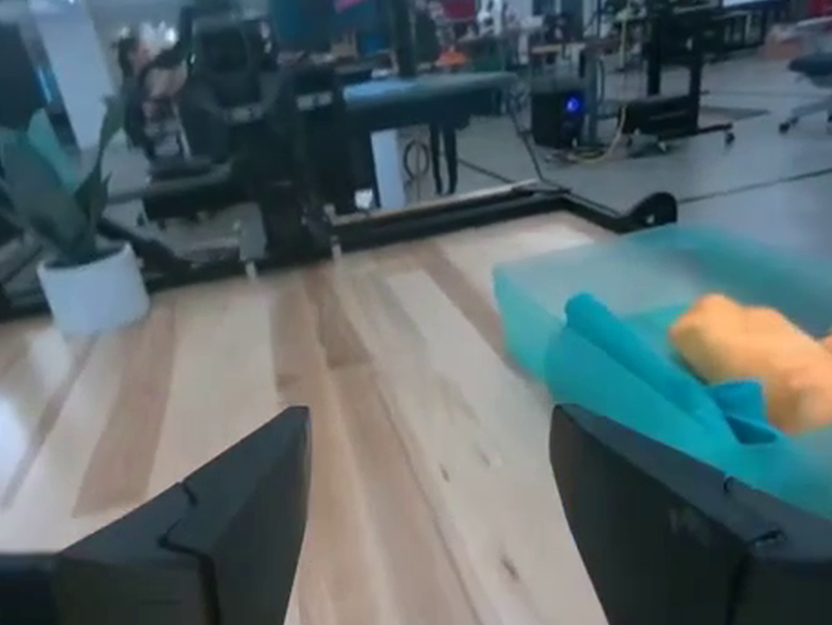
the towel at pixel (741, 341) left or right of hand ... right
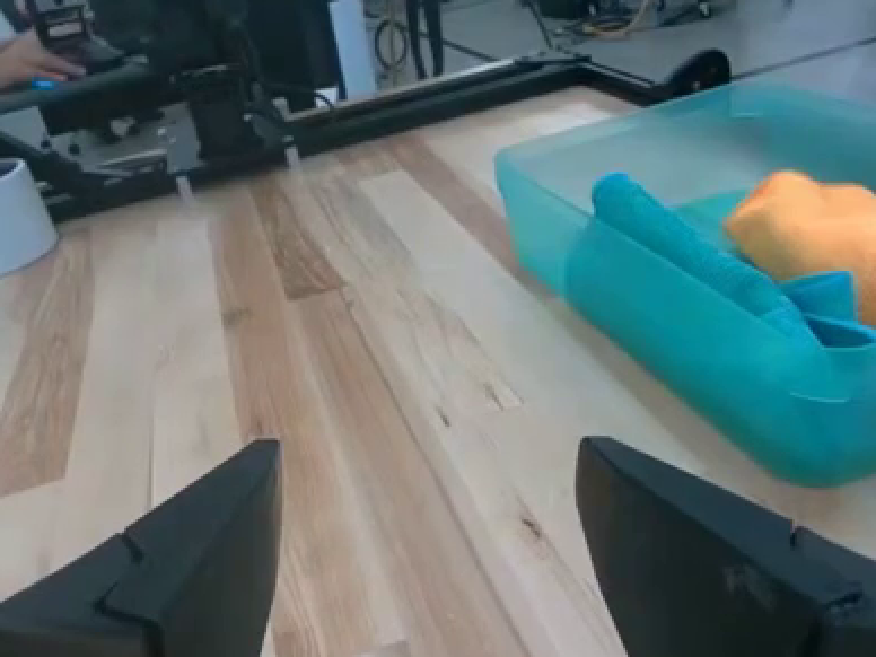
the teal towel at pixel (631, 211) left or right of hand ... right
